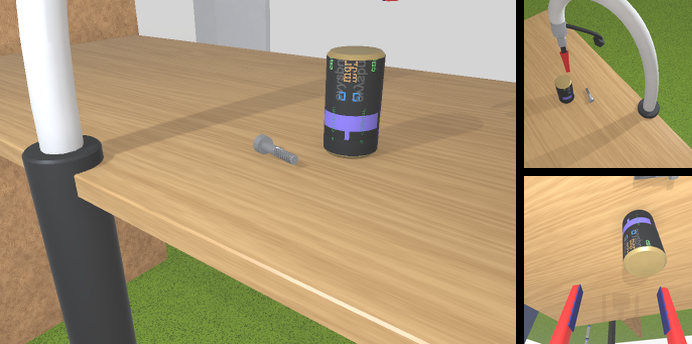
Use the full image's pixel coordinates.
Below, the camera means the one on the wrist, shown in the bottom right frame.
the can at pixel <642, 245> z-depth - 7.1 inches
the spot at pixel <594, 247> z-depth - 13.4 inches
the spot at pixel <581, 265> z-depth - 15.4 inches
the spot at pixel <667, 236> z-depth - 11.7 inches
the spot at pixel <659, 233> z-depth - 11.6 inches
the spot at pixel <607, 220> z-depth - 11.1 inches
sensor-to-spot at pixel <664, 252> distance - 7.1 inches
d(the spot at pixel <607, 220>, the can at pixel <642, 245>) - 5.1 inches
